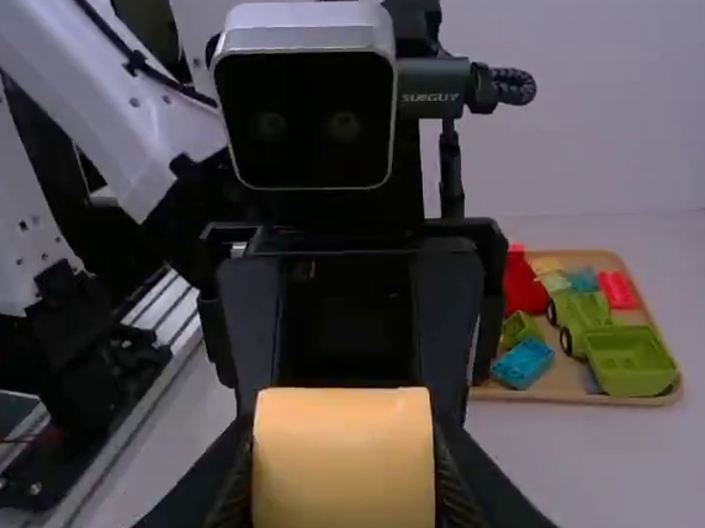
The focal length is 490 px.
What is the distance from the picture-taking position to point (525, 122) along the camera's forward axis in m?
0.710

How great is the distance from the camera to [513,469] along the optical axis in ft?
1.325

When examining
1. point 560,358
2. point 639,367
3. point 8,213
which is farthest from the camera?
point 560,358

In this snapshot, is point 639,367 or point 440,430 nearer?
point 440,430

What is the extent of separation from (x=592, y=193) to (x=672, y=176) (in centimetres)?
10.8

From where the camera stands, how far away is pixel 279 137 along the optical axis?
0.120m

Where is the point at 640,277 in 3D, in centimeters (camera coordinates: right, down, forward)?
(35.6, 1.7, 59.9)

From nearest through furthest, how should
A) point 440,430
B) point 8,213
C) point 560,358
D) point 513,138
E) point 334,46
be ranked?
point 440,430 < point 334,46 < point 8,213 < point 560,358 < point 513,138

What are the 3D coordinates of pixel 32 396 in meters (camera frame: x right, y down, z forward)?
(-0.407, 0.169, 0.603)

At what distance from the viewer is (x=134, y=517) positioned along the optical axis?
415 millimetres

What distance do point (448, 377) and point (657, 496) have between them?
1.180 ft

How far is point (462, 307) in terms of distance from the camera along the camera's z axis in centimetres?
12.8

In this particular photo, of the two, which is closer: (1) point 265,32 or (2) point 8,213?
(1) point 265,32

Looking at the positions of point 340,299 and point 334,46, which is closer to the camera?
point 334,46

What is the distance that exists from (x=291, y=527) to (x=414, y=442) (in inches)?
1.01

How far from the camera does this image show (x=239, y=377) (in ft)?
0.379

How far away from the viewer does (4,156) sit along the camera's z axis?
1.090ft

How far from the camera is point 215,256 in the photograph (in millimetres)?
161

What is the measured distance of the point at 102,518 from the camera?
0.418 metres

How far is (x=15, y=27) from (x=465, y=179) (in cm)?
64.2

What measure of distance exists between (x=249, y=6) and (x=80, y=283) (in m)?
0.367

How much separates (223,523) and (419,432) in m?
0.035

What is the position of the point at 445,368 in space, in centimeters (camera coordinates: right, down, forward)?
(2.2, 2.5, 11.6)
